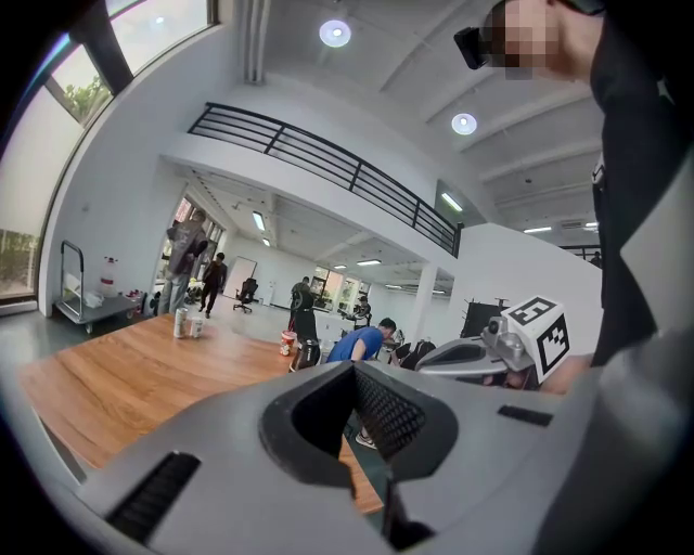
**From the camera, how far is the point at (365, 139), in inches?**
about 109.5 in

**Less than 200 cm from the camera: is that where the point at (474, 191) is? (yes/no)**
no

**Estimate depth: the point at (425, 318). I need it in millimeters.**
about 3168 mm

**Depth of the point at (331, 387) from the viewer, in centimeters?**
about 8.0 cm

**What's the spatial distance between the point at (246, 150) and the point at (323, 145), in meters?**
about 1.309 m

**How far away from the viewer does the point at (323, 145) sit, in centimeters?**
about 241.2 cm

